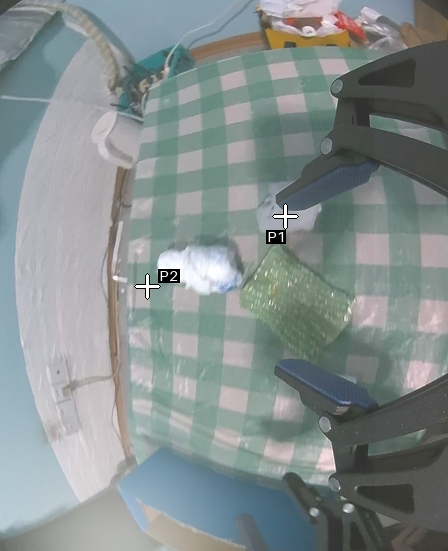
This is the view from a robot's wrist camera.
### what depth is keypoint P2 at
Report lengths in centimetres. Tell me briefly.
Looks like 29.1 cm.

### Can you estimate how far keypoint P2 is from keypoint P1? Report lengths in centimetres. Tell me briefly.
Somewhere around 19.4 cm.

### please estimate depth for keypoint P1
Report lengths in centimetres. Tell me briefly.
19.9 cm.

